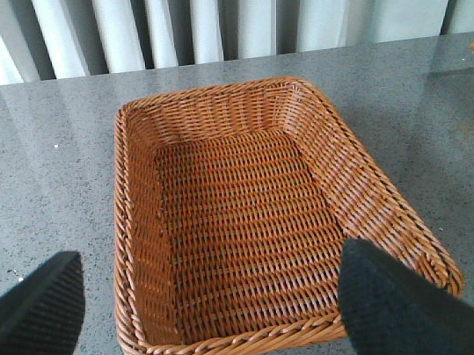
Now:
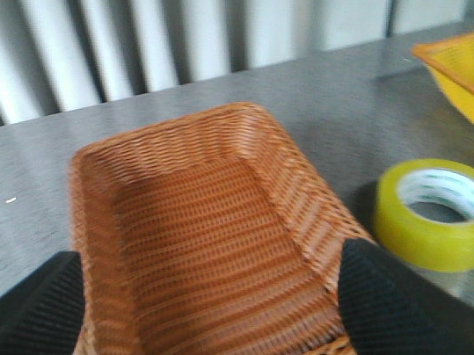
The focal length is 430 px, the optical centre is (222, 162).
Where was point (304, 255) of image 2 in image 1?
[344, 230]
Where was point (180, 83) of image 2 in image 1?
[226, 59]
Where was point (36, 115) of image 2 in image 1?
[85, 73]
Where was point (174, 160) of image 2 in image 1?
[217, 126]
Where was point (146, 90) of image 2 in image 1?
[193, 62]
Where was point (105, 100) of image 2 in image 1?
[152, 67]
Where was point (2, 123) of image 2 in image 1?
[51, 77]
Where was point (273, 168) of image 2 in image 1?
[317, 143]
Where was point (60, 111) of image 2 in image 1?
[108, 72]
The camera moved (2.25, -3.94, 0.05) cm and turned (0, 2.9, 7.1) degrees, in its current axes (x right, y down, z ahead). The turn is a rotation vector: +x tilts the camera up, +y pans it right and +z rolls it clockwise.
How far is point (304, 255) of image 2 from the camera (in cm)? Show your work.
In image 1: (344, 230)
Lens distortion: small
Without the rotation = (344, 230) rotated by (0, -2.9, -7.1) degrees = (328, 215)
Disparity in y = 215 - 255 = -40 px
Pixels from centre = 215 - 162 = 53 px
Depth = (focal length * move down - pixels from centre * move ahead) / disparity = (430 * (-3.94) - 53 * 0.05) / (-40) = (-1694.2 - 2.65) / (-40) = -1696.85 / (-40) = 42.4 cm
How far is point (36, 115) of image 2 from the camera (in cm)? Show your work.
In image 1: (85, 73)
Lens distortion: small
Without the rotation = (85, 73) rotated by (0, -2.9, -7.1) degrees = (50, 91)
Disparity in y = 91 - 115 = -24 px
Pixels from centre = 91 - 162 = -71 px
Depth = (focal length * move down - pixels from centre * move ahead) / disparity = (430 * (-3.94) - (-71) * 0.05) / (-24) = (-1694.2 - (-3.55)) / (-24) = -1690.65 / (-24) = 70.4 cm
